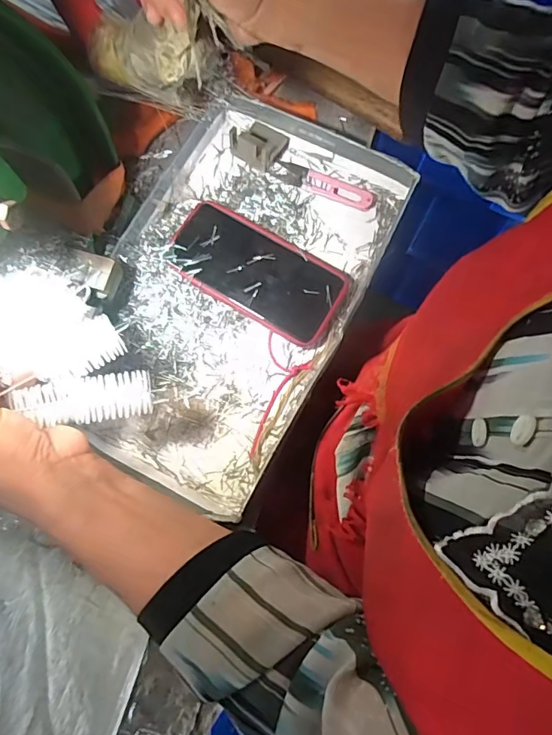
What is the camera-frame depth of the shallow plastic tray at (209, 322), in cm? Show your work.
Opposite edges: (325, 129), (129, 470)
True size across the line of sight ≈ 35.4 cm
Size in pixels = √((325 - 129)² + (470 - 129)²) = 393 px
Focal length ≈ 480 px
Depth = focal length · true size / size in pixels = 480 · 35.4 / 393 = 43.2 cm
